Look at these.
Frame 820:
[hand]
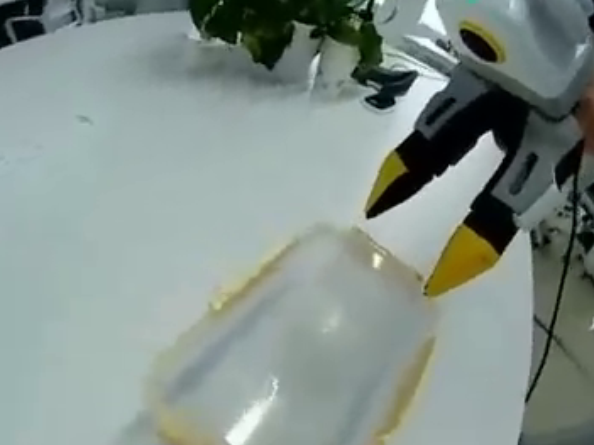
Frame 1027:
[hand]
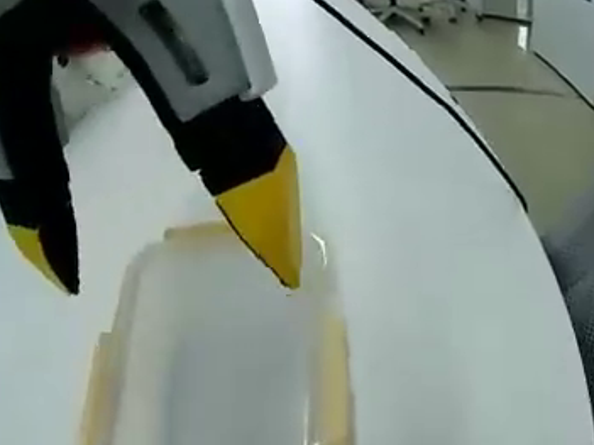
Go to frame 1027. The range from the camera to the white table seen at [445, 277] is 22.1 cm.
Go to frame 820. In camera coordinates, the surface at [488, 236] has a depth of 17.3 cm.
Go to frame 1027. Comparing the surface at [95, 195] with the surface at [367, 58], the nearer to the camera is the surface at [95, 195].
